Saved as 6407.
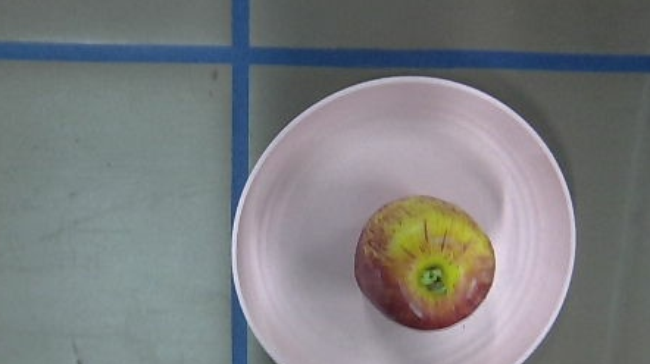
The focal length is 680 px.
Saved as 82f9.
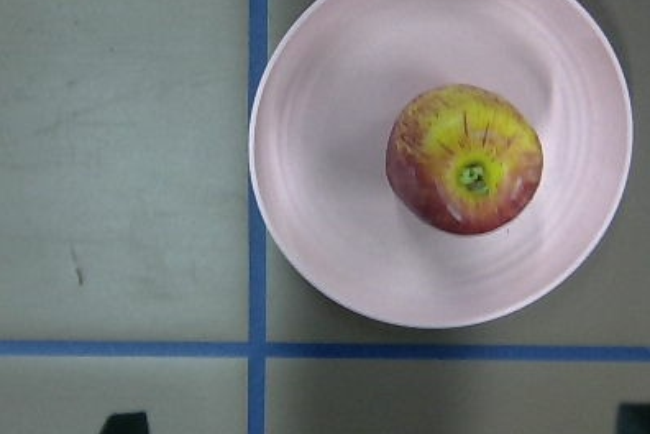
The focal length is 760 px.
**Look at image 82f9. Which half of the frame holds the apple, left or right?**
right

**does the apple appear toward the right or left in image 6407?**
right

